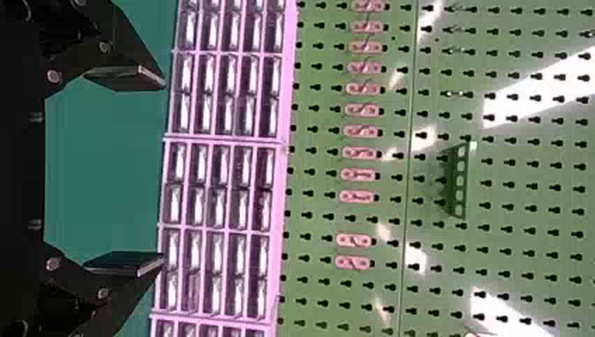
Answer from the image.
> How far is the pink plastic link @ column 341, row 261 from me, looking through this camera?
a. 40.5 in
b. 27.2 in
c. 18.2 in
b
